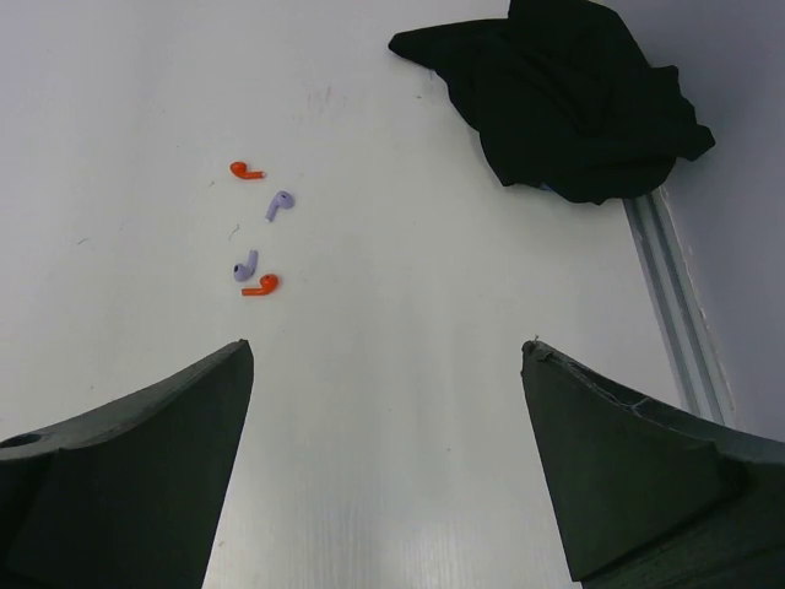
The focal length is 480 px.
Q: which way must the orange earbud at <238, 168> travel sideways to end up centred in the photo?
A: right
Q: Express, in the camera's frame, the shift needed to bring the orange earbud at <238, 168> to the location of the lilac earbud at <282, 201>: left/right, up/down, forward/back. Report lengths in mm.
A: right: 46, down: 35, back: 15
